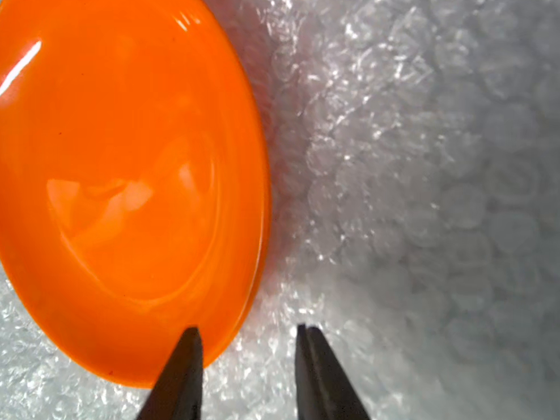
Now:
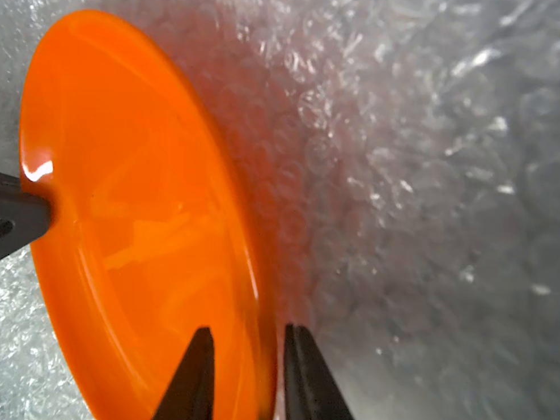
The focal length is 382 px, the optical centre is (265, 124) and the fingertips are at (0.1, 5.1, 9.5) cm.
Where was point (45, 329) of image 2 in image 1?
out of view
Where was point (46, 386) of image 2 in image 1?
[0, 334]
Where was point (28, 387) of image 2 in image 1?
out of view
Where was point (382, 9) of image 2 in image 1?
out of view
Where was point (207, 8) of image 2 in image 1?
out of view
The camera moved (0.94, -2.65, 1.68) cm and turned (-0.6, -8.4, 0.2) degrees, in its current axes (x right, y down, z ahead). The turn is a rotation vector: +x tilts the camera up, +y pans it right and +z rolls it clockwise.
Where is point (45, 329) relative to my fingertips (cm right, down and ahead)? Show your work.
Same point in image 1: out of view, so can't triangulate
Depth by eye ≈ 21.3 cm
Right of the camera ≈ -12.3 cm
Down from the camera ≈ 10.7 cm
Offset = (right, down, depth) - fingertips = (-12.3, 10.7, 21.3) - (0.1, 5.1, 9.5) = (-12.4, 5.6, 11.8) cm
Is that point where the fingertips would close? no
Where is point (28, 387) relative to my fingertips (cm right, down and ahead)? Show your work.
Same point in image 1: out of view, so can't triangulate
Depth by eye ≈ 23.9 cm
Right of the camera ≈ -14.8 cm
Down from the camera ≈ 15.4 cm
Offset = (right, down, depth) - fingertips = (-14.8, 15.4, 23.9) - (0.1, 5.1, 9.5) = (-14.9, 10.3, 14.4) cm
Is that point where the fingertips would close? no
